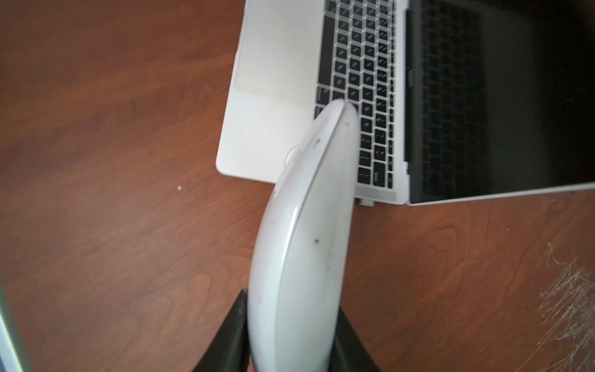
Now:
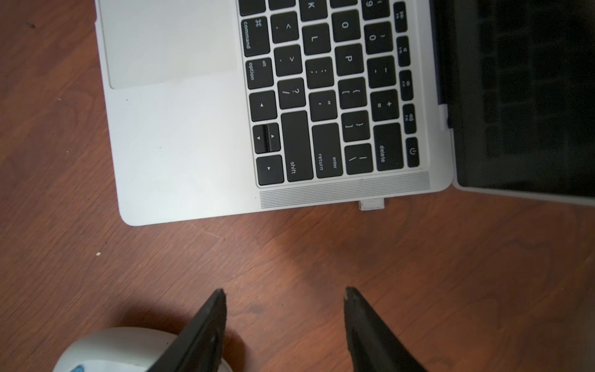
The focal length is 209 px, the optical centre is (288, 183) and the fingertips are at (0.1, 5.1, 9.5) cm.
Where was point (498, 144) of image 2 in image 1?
[428, 186]
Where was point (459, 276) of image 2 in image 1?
[404, 260]
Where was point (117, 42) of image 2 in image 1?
[246, 66]
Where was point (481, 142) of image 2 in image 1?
[421, 184]
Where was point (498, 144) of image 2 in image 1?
[429, 186]
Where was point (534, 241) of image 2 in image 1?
[439, 248]
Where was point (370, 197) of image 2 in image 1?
[367, 197]
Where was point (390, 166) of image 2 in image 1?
[378, 184]
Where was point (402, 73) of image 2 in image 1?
[389, 140]
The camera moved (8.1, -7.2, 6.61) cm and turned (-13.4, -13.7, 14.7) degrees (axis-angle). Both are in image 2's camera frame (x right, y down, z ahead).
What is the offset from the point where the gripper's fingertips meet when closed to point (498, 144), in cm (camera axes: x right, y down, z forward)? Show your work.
In image 1: (428, 186)
Lens distortion: small
Corrected for the turn = (428, 186) rotated by (13.4, 13.7, -14.7) degrees = (514, 77)
Shift in y = 77 − 144 = -67 px
Pixels from centre = 77 − 183 = -106 px
Depth = (focal length × move down − pixels from centre × move ahead) ÷ shift = (209 × (-7.2) − (-106) × 6.61) ÷ (-67) = (-1504.8 − (-700.66)) ÷ (-67) = -804.14 ÷ (-67) = 12.0 cm
Right of the camera ≈ 12.1 cm
Down from the camera ≈ -2.0 cm
From the fingertips = (right, down, depth) − fingertips = (12.1, -2.0, 12.0) − (0.1, 5.1, 9.5) = (12.0, -7.1, 2.5) cm
Between the fingers? no
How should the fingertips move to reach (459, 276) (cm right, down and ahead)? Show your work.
In image 1: (404, 260)
Lens distortion: small
Corrected for the turn = (404, 260) rotated by (13.4, 13.7, -14.7) degrees = (486, 175)
Shift in y = 175 − 276 = -101 px
Pixels from centre = 175 − 183 = -8 px
Depth = (focal length × move down − pixels from centre × move ahead) ÷ shift = (209 × (-7.2) − (-8) × 6.61) ÷ (-101) = (-1504.8 − (-52.88)) ÷ (-101) = -1451.92 ÷ (-101) = 14.4 cm
Right of the camera ≈ 11.8 cm
Down from the camera ≈ 6.0 cm
From the fingertips = (right, down, depth) − fingertips = (11.8, 6.0, 14.4) − (0.1, 5.1, 9.5) = (11.7, 0.9, 4.9) cm
Between the fingers? no
